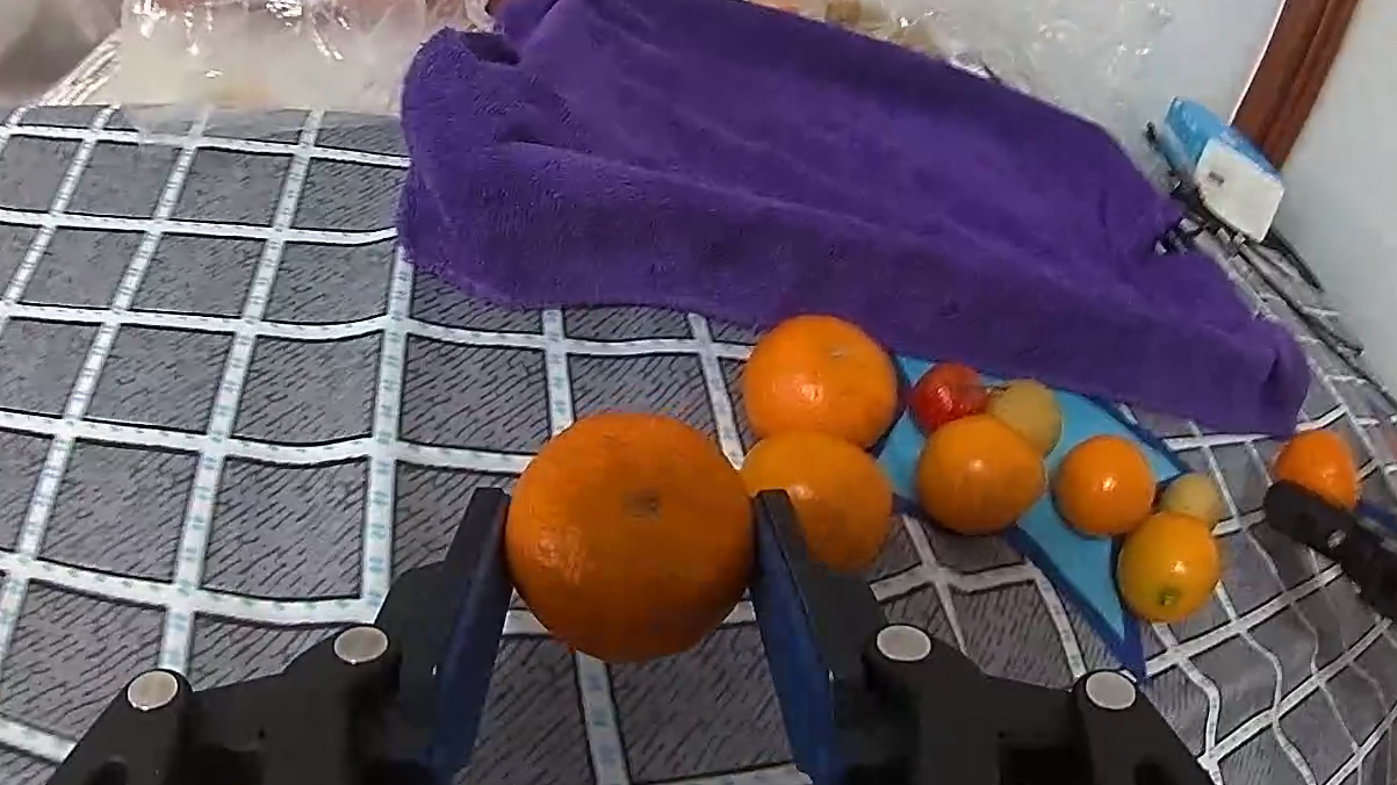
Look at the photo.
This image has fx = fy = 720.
Starting from the big orange near (837, 487), which way in the image do you go to reach the purple towel near (643, 141): up or down? Answer: up
Is the large orange near (631, 513) narrow enough to fit in the gripper, which opens to 5 cm? Return a boolean. Answer: true
In the photo, is the purple towel near (643, 141) further right or further left than the red fruit near (947, 393)? Answer: left
Answer farther or closer: relative to the camera, which way must the big orange near (837, 487) move to reach the purple towel near (643, 141)? Answer: farther
Would a person carrying the large orange near (631, 513) over to the red fruit near (947, 393) have to move it toward the right or the left side of the photo? Answer: right
Please state how far the red fruit near (947, 393) has to travel left/right, up/down and forward/back, in directions relative to the camera, to get to the big orange near (837, 487). (Unit: cm) Roughly is fine. Answer: left: 4, then down: 1, then back: 4
If you start at the purple towel near (643, 141) and move toward the large orange near (631, 513) in the picture, do you go down or up? Answer: down
To reach where the large orange near (631, 513) sits, must the purple towel near (643, 141) move closer to the camera or farther from the camera? Answer: closer
